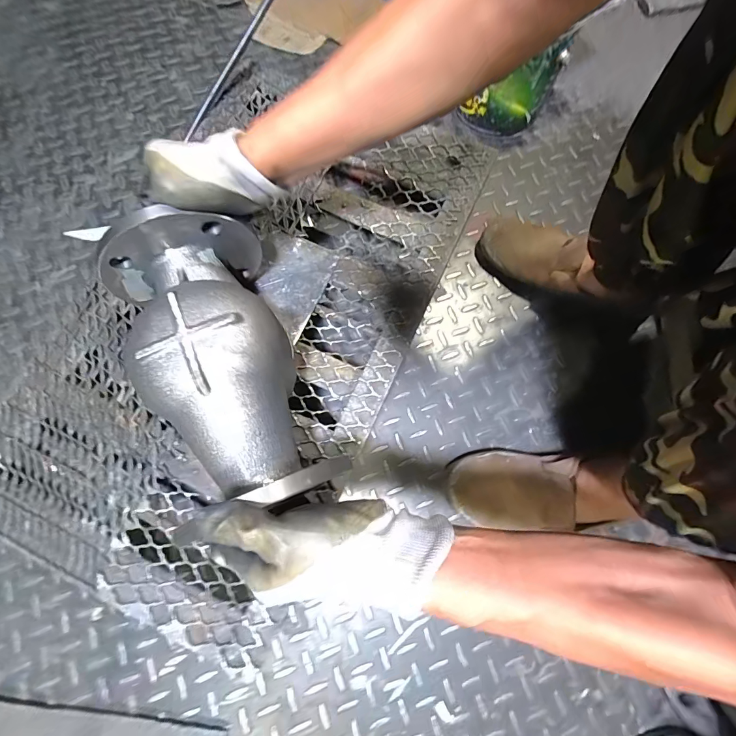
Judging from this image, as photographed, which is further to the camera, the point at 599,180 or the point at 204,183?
the point at 599,180

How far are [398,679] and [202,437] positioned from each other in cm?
39.7

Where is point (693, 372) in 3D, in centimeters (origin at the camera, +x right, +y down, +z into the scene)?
(44.5, 0.7, 50.7)

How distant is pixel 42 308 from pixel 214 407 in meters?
0.484

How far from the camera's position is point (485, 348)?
1.822ft

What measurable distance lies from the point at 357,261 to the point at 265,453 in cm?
28.6

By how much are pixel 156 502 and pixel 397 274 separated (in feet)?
1.276

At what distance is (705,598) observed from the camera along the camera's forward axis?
0.216 metres

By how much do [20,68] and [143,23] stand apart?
0.805 feet

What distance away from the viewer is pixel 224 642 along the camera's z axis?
371mm

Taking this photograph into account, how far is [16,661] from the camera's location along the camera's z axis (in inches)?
17.81

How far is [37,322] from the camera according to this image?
561 mm

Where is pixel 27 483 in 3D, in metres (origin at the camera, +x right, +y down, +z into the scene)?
(-0.381, 0.130, 0.415)

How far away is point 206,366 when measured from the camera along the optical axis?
287mm

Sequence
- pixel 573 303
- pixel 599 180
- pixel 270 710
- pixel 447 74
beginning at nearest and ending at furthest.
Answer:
pixel 447 74, pixel 270 710, pixel 573 303, pixel 599 180

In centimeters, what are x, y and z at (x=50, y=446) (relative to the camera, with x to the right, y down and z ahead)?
(-36.3, 9.0, 42.5)

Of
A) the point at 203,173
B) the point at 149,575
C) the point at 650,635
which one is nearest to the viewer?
the point at 650,635

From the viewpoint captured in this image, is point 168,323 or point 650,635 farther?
point 168,323

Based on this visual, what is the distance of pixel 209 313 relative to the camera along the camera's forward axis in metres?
0.299

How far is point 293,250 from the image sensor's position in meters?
0.484

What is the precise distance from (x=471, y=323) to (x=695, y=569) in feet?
1.277

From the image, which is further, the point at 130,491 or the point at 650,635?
the point at 130,491

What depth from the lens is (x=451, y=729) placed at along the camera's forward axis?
0.439 m
